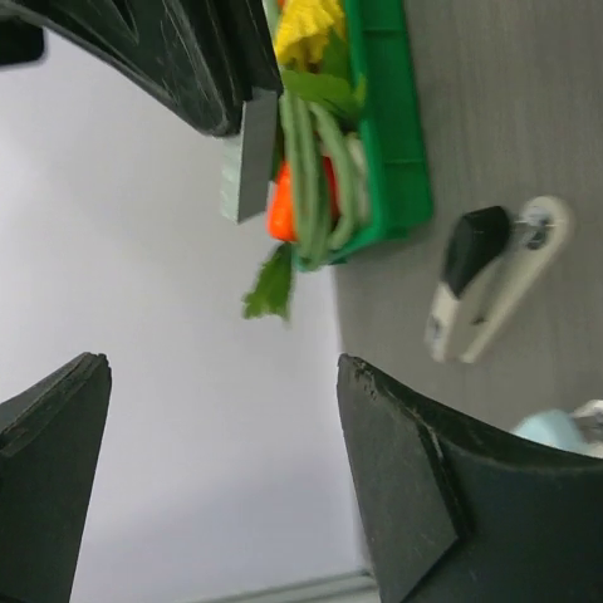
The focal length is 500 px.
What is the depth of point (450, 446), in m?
0.078
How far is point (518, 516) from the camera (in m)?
0.057
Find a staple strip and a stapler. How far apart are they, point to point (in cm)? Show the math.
Staple strip: at (245, 165), depth ≈ 12.9 cm
Stapler: at (584, 429), depth ≈ 29.3 cm
Offset in the image plane ≈ 23.6 cm
Depth offset = 29.3 - 12.9 = 16.4 cm
Total distance = √(offset in the image plane² + depth offset²) = √(23.6² + 16.4²) = 28.7 cm
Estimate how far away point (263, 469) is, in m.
0.709
